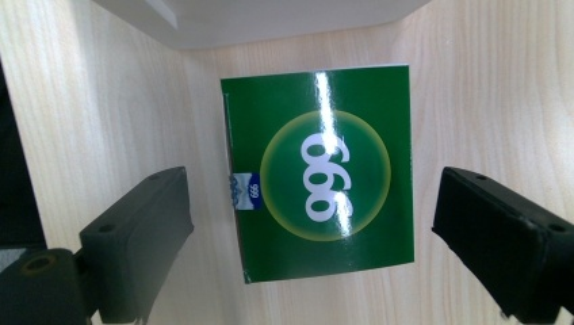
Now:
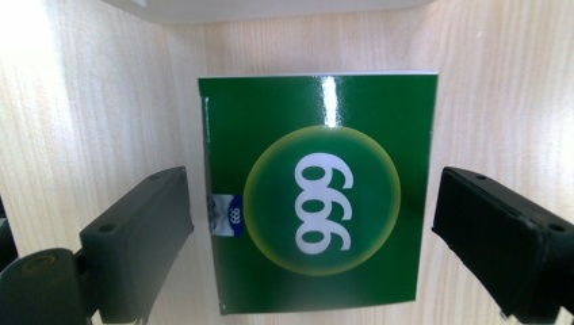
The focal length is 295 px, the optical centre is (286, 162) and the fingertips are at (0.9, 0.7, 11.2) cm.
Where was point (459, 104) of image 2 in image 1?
[439, 102]
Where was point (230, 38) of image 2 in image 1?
[237, 58]
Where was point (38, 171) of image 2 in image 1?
[72, 185]
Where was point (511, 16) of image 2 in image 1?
[472, 26]
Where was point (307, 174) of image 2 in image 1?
[311, 152]
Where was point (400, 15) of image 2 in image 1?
[379, 31]
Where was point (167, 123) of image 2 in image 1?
[185, 135]
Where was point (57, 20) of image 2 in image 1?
[92, 53]
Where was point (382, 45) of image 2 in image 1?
[366, 56]
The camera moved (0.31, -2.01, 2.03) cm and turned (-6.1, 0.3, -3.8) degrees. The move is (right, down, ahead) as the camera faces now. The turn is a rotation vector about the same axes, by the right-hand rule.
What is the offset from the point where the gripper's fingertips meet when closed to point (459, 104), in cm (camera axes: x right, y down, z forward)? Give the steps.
In image 1: (439, 102)
Lens distortion: small
Without the rotation = (439, 102) rotated by (6.1, -0.3, 3.8) degrees = (446, 79)
Parallax in y = 79 - 104 = -25 px
Pixels from centre = 79 - 162 = -83 px
Depth = (focal length * move down - pixels from centre * move ahead) / parallax = (295 * (-2.01) - (-83) * 2.03) / (-25) = (-592.95 - (-168.49)) / (-25) = -424.46 / (-25) = 17.0 cm
Right of the camera = (x - centre x) * depth / focal length = (459 - 286) * 17.0 / 295 = 10.0 cm
Down from the camera = (y - centre y) * depth / focal length = (104 - 162) * 17.0 / 295 = -3.3 cm
Offset = (right, down, depth) - fingertips = (10.0, -3.3, 17.0) - (0.9, 0.7, 11.2) = (9.1, -4.0, 5.8) cm
If I closed now, would that point be between the fingertips? no
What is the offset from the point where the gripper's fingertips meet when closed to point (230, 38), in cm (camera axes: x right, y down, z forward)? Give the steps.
In image 1: (237, 58)
Lens distortion: small
Without the rotation = (237, 58) rotated by (6.1, -0.3, 3.8) degrees = (242, 18)
Parallax in y = 18 - 38 = -20 px
Pixels from centre = 18 - 162 = -144 px
Depth = (focal length * move down - pixels from centre * move ahead) / parallax = (295 * (-2.01) - (-144) * 2.03) / (-20) = (-592.95 - (-292.32)) / (-20) = -300.63 / (-20) = 15.0 cm
Right of the camera = (x - centre x) * depth / focal length = (230 - 286) * 15.0 / 295 = -2.8 cm
Down from the camera = (y - centre y) * depth / focal length = (38 - 162) * 15.0 / 295 = -6.3 cm
Offset = (right, down, depth) - fingertips = (-2.8, -6.3, 15.0) - (0.9, 0.7, 11.2) = (-3.7, -7.0, 3.8) cm
If I closed now, would that point be between the fingertips? no
